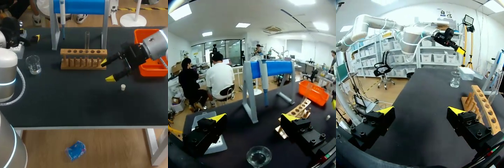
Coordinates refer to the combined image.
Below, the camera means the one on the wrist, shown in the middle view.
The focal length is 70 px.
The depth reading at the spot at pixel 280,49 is 542.7 cm.
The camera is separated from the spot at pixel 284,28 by 291.8 cm.
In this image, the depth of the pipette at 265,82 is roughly 28.7 cm.
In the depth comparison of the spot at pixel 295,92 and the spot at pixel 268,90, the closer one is the spot at pixel 295,92.
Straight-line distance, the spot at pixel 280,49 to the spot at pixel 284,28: 257.8 cm.
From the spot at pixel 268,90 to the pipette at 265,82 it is 195.2 cm.
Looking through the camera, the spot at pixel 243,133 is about 26.9 cm away.
